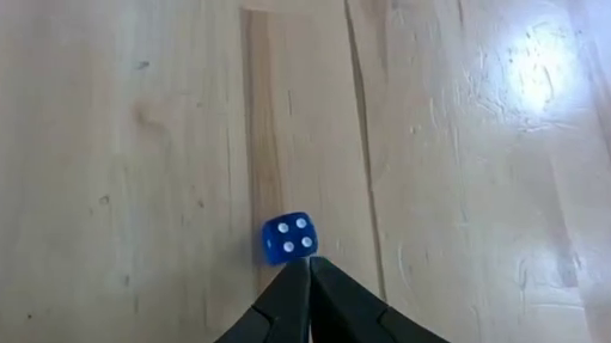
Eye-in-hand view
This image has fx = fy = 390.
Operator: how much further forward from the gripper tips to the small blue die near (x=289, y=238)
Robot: approx. 1.4cm
